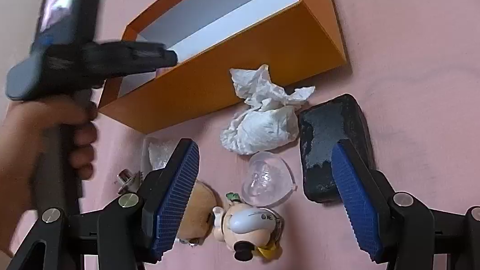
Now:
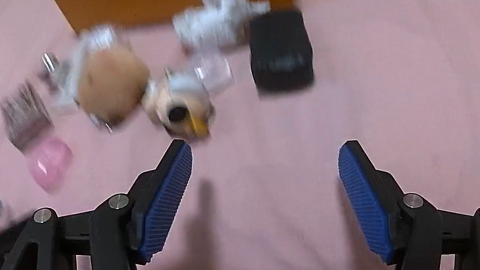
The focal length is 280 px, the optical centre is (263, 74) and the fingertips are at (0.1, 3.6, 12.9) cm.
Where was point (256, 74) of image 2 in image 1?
[309, 195]
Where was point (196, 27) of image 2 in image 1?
[244, 136]
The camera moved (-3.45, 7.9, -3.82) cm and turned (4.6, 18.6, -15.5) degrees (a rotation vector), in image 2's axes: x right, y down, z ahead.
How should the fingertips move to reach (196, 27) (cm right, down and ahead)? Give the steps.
Same point in image 1: (244, 136)
Lens distortion: small
Without the rotation = (244, 136) rotated by (-4.6, -18.6, 15.5) degrees = (125, 145)
Disparity in y = 145 − 27 = 118 px
Pixels from centre = 145 − 74 = 71 px
Depth = (focal length × move down − pixels from centre × move ahead) ÷ disparity = (280 × 7.9 − 71 × (-3.82)) ÷ 118 = (2212 − (-271.22)) ÷ 118 = 2483.22 ÷ 118 = 21.0 cm
Right of the camera = (x − centre x) × depth ÷ focal length = (196 − 263) × 21.0 ÷ 280 = -5.0 cm
Down from the camera = (y − centre y) × depth ÷ focal length = (27 − 74) × 21.0 ÷ 280 = -3.5 cm
Offset = (right, down, depth) − fingertips = (-5.0, -3.5, 21.0) − (0.1, 3.6, 12.9) = (-5.1, -7.1, 8.1) cm
If I closed now, would that point be between the fingertips? no
